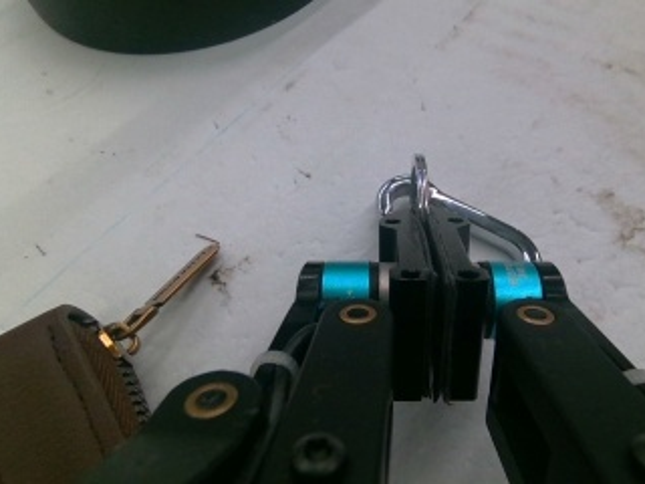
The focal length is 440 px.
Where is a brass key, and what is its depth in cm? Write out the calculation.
Pixel: (121, 331)
Endpoints: (109, 349), (219, 246)
Size in pixels = sqrt((219 - 109)**2 + (349 - 246)**2) = 151 px
True size ~ 3.9 cm
Depth = focal length * true size / size in pixels = 440 * 3.9 / 151 = 11.4 cm
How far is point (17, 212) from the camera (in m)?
0.138
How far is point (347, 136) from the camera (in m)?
0.145
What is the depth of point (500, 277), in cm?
8.0
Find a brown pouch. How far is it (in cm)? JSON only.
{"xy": [49, 406], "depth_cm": 8.4}
